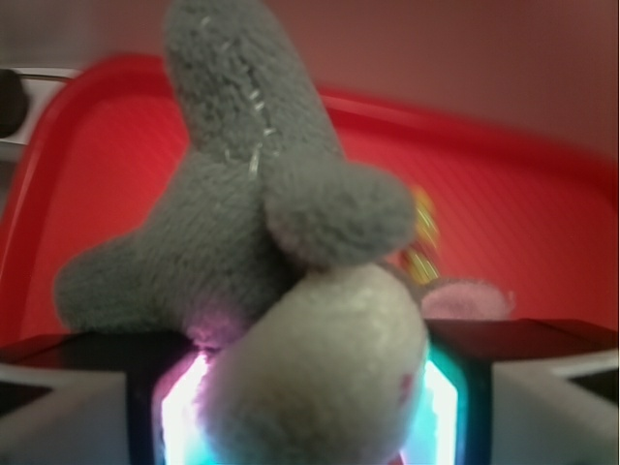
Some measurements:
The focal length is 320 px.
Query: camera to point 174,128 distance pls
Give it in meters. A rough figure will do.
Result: 0.20 meters
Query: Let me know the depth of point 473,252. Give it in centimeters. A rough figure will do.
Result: 20 centimeters
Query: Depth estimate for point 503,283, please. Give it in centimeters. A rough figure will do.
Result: 19 centimeters
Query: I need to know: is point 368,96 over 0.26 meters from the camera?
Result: no
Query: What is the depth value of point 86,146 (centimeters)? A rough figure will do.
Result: 19 centimeters
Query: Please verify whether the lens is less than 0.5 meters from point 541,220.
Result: yes
